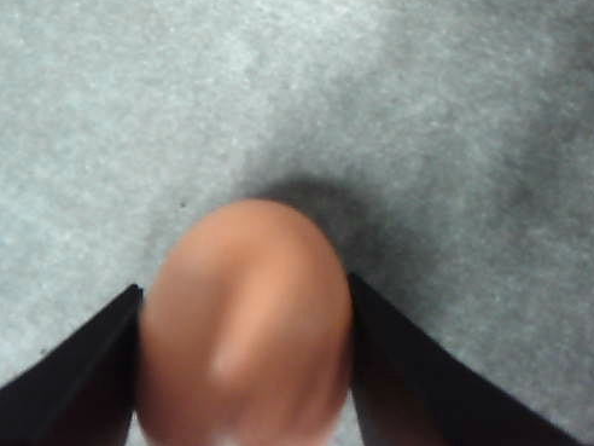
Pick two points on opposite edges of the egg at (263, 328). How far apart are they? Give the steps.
Physical span ≈ 3.7 cm
Opposite edges: (139, 328), (350, 328)
Apparent span = 350 − 139 = 211 px
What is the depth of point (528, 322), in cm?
12.1
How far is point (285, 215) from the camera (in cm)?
10.7
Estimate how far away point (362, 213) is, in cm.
12.8
